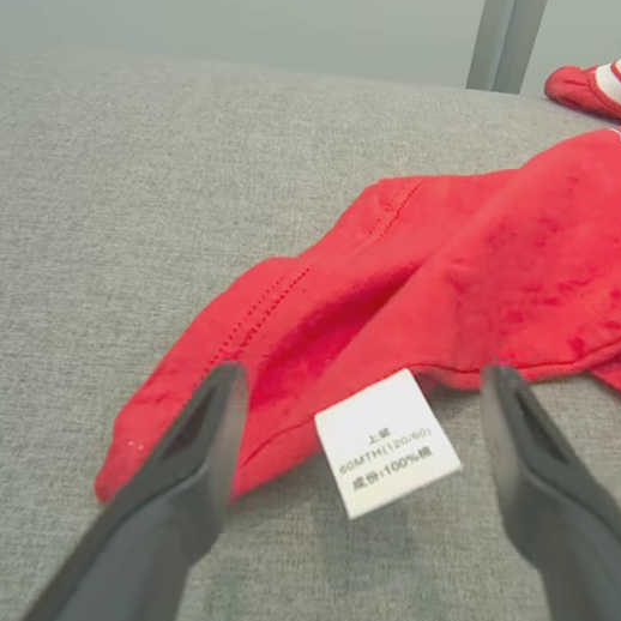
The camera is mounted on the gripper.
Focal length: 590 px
Measured across, the label comes to 25 mm.
